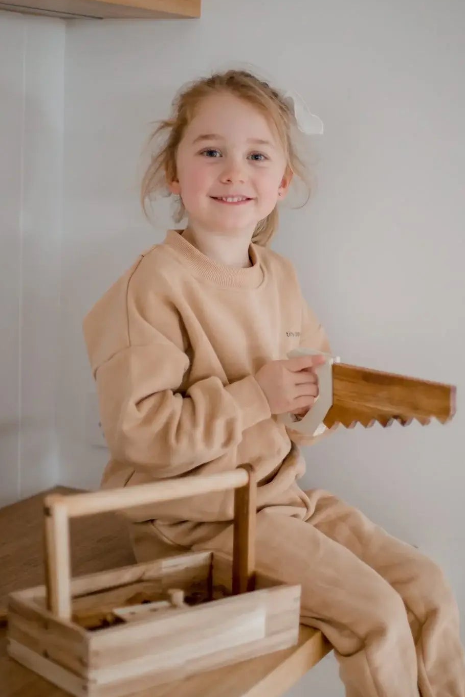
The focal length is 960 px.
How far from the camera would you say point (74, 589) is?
0.96m

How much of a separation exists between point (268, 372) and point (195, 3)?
57 cm

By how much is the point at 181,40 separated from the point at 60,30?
8.1 inches

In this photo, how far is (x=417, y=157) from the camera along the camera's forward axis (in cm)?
124

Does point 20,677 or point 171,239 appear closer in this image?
point 20,677

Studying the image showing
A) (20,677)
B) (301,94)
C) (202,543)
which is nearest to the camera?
(20,677)

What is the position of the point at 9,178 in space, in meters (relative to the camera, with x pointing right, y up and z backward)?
(-0.32, 0.25, -1.39)

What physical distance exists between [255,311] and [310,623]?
0.37 m

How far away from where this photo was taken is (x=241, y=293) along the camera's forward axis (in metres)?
1.17

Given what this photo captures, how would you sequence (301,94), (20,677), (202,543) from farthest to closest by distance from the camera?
1. (301,94)
2. (202,543)
3. (20,677)

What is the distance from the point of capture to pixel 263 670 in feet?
3.04

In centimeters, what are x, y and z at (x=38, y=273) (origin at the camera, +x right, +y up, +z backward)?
(-30, 12, -147)

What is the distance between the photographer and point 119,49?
1420 mm

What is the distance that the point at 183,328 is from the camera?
1128mm

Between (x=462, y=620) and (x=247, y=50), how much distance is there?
833mm

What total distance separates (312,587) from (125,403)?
0.28 meters

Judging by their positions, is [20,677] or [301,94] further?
[301,94]

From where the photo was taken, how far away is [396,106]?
1.25 m

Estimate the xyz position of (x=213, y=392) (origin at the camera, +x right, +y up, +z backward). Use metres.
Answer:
(-0.02, -0.05, -1.06)

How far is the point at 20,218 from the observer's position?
142 cm

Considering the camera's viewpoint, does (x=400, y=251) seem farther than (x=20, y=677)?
Yes

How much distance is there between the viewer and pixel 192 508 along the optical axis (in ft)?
3.57

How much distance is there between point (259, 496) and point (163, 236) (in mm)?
478
